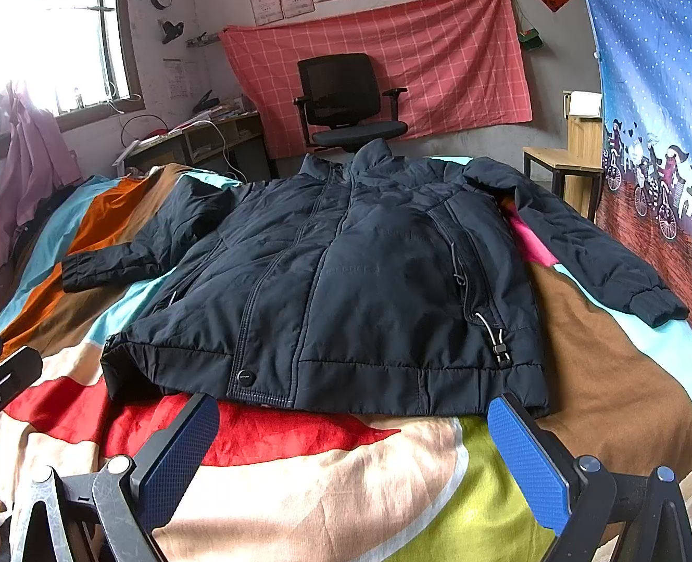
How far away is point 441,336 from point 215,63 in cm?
226.9

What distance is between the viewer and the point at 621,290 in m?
0.25

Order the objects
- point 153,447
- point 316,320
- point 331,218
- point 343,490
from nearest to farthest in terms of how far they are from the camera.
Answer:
point 153,447 → point 343,490 → point 316,320 → point 331,218

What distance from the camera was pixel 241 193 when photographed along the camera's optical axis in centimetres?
66.3

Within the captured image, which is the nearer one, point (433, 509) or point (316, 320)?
point (433, 509)

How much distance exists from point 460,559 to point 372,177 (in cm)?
63.7

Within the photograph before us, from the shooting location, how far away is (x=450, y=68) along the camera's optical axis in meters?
1.61

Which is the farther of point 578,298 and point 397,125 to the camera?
point 397,125

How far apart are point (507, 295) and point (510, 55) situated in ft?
6.88

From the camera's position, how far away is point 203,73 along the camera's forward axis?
5.413 ft

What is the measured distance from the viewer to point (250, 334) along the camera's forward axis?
0.27 metres

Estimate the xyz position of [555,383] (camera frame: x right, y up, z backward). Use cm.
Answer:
(18.1, -8.5, -22.3)

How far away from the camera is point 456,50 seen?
60.29 inches

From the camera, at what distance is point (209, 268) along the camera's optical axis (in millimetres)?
396

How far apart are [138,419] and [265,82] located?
79.94 inches

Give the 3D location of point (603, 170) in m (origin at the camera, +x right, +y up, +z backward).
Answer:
(0.928, 0.424, -0.831)

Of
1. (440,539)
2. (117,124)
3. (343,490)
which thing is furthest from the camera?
(117,124)

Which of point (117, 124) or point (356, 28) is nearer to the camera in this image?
point (117, 124)

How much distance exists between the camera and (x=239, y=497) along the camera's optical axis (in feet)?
0.60

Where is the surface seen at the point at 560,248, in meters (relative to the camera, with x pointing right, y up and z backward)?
(0.255, 0.043, -0.320)

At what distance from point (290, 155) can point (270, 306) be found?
1.88 meters

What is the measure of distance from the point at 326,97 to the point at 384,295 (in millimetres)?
1726

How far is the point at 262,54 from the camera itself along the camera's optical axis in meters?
1.59
